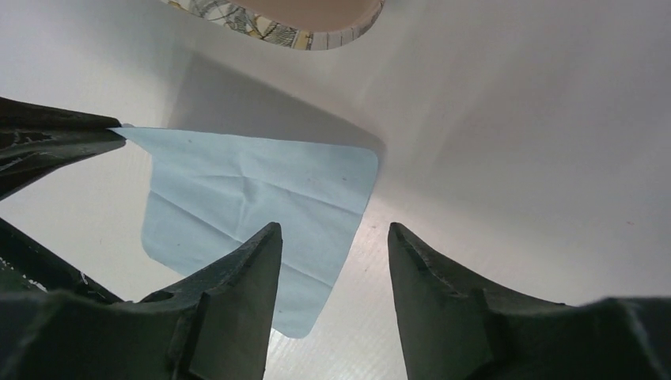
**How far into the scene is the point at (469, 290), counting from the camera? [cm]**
7.9 cm

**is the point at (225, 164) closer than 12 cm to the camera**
no

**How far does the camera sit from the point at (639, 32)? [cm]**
12.9 cm

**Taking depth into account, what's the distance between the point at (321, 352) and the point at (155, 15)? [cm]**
22.4 cm

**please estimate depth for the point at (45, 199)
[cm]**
25.6 cm

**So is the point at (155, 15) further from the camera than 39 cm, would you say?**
no

